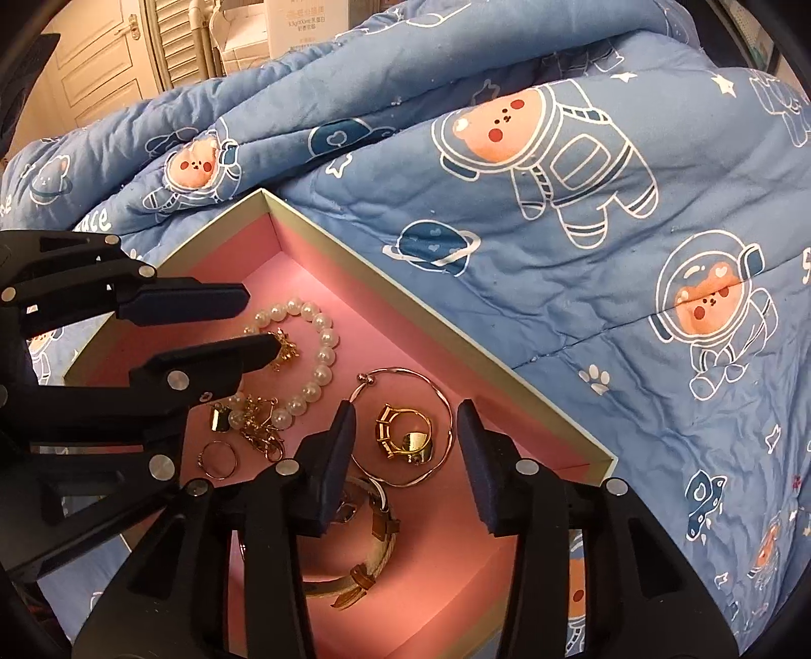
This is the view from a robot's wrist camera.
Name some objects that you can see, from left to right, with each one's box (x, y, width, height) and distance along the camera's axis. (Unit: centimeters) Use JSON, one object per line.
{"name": "pink jewelry box", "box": [65, 190, 551, 469], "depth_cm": 9.9}
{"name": "white pearl bracelet", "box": [229, 297, 110, 134], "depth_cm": 12.9}
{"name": "gold charm jewelry", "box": [238, 395, 47, 68], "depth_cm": 12.6}
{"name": "brown leather bracelet", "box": [304, 477, 96, 133], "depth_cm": 8.5}
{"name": "gold ring", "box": [349, 367, 105, 121], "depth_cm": 14.2}
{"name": "gold charm jewelry", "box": [376, 404, 57, 60], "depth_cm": 12.8}

